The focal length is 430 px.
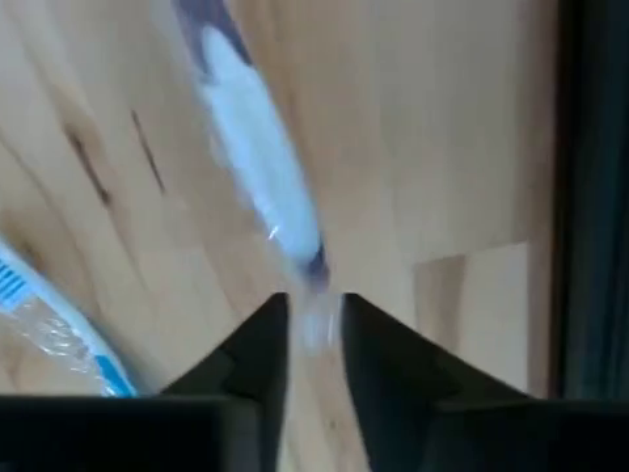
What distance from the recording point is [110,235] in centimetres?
14.2

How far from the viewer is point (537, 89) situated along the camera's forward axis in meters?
0.130

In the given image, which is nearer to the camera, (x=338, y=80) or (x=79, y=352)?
(x=338, y=80)

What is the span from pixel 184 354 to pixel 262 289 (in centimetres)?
4.5

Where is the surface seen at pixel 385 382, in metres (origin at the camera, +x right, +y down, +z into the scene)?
(0.012, 0.025, 0.075)

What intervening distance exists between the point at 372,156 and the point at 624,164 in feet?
0.229

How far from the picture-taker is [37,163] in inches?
5.13

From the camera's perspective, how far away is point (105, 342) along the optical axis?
6.35 inches

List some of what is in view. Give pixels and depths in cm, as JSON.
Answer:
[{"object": "white toothbrush", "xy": [248, 144], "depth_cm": 13.2}, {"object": "blue-bristled toothbrush", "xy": [39, 315], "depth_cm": 15.4}, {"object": "black frame rail", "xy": [596, 197], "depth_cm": 13.5}]

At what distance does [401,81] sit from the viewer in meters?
0.127

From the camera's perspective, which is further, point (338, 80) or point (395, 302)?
point (395, 302)

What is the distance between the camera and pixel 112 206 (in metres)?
0.138

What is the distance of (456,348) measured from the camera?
0.557ft

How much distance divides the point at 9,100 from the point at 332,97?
0.324 ft

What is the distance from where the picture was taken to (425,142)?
135mm

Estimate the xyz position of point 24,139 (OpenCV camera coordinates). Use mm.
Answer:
(-92, -31, 127)

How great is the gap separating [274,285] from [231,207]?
0.033m

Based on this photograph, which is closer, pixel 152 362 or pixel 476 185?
pixel 476 185
